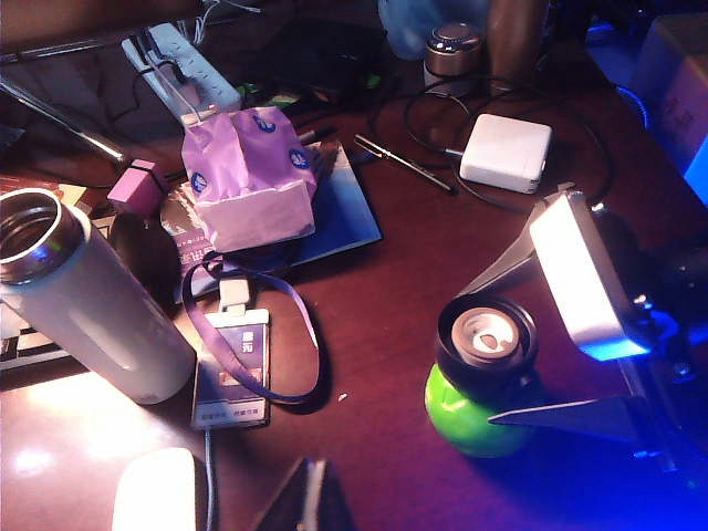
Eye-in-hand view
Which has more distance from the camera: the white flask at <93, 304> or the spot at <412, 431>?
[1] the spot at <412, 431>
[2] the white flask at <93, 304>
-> [1]
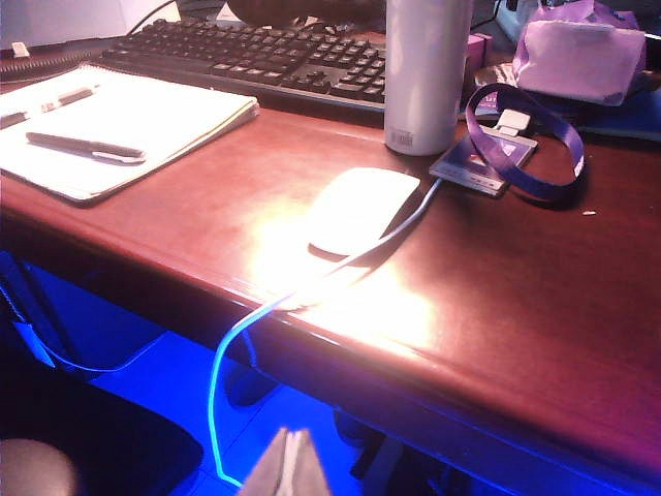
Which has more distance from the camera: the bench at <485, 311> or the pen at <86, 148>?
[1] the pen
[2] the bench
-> [1]
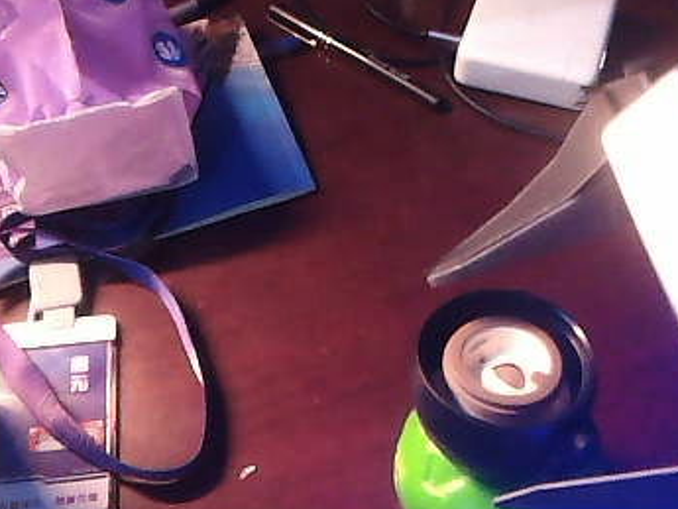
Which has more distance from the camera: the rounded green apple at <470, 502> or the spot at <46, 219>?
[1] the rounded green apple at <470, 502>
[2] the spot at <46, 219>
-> [2]
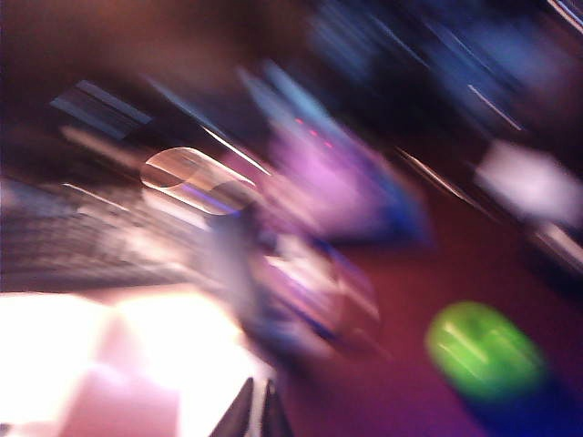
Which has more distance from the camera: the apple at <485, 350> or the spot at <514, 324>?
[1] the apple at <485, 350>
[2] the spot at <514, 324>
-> [2]
